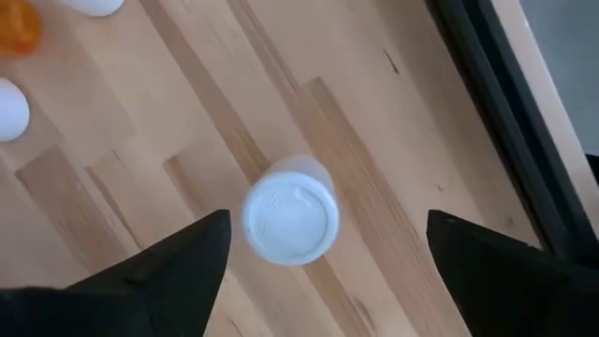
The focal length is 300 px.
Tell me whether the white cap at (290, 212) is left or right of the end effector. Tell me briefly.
Left, judging by the image.
